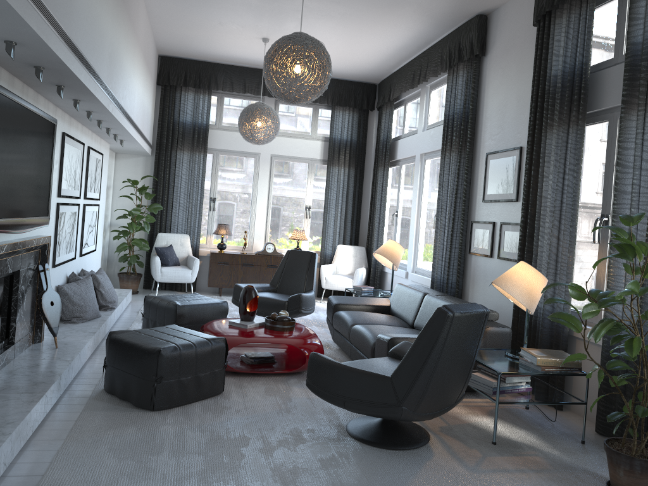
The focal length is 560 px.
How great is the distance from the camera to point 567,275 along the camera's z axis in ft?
12.6

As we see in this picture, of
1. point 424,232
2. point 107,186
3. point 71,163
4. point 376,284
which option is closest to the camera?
point 71,163

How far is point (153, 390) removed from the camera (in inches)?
127

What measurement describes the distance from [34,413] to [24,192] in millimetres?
1249

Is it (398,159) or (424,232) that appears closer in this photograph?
(424,232)

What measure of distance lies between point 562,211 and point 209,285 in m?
5.04

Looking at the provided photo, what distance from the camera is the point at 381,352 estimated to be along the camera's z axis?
390 centimetres

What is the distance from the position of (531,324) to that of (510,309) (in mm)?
458

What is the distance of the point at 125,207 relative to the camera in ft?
26.0

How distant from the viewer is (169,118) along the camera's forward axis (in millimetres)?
7924

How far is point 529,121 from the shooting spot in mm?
4485

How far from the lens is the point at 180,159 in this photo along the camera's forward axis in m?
7.96

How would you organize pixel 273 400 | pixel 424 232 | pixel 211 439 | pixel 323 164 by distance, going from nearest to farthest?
pixel 211 439
pixel 273 400
pixel 424 232
pixel 323 164

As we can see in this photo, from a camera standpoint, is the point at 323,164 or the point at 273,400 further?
the point at 323,164

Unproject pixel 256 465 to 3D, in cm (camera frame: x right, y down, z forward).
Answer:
(-32, 116, 267)

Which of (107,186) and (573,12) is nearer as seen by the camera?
(573,12)

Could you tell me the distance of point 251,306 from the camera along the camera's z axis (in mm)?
4554

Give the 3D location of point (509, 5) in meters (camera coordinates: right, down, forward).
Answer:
(1.69, -1.96, 5.12)

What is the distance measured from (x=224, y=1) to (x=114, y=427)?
427 centimetres

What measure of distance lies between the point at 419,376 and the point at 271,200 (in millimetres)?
5838

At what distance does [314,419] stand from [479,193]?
296 cm

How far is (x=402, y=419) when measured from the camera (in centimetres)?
285

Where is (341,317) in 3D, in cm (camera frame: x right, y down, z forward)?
(16, 86, 500)
